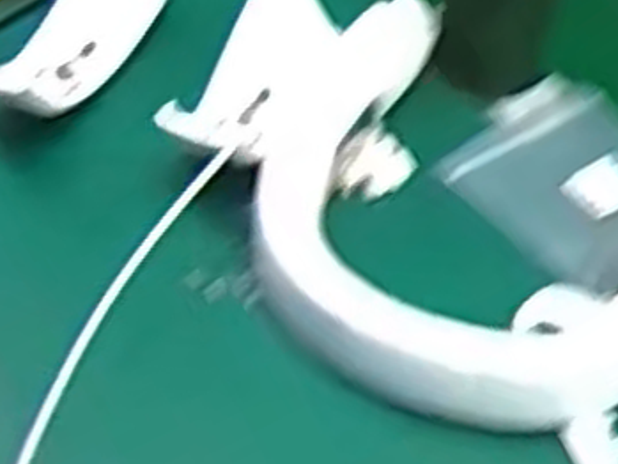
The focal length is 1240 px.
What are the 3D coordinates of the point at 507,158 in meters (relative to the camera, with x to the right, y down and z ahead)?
(0.097, -0.036, 0.617)

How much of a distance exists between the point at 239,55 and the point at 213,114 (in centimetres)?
3.5

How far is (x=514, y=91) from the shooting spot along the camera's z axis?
2.125 feet

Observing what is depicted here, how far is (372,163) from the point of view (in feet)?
1.963

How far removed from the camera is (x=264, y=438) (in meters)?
0.530

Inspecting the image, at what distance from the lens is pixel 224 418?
21.01 inches

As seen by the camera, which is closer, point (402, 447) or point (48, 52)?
point (402, 447)

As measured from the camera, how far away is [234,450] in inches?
20.91

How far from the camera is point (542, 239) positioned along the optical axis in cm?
58.2

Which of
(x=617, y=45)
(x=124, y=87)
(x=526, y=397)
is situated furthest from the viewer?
(x=617, y=45)

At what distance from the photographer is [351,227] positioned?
57.0cm

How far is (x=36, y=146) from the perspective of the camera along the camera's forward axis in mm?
602

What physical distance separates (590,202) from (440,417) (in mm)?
146

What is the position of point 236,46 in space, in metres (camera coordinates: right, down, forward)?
(-0.037, -0.095, 0.637)

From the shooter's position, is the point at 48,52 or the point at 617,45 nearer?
the point at 48,52

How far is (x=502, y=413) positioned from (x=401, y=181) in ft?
0.466

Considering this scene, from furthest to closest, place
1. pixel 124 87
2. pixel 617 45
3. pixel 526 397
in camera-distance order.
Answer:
pixel 617 45 > pixel 124 87 > pixel 526 397

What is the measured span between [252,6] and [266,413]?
0.225 m

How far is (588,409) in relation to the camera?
0.503 meters

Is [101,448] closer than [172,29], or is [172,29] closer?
[101,448]

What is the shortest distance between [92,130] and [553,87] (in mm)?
237

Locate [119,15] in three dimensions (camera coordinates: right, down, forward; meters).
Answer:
(-0.102, -0.117, 0.665)

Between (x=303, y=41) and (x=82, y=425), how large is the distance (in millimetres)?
227
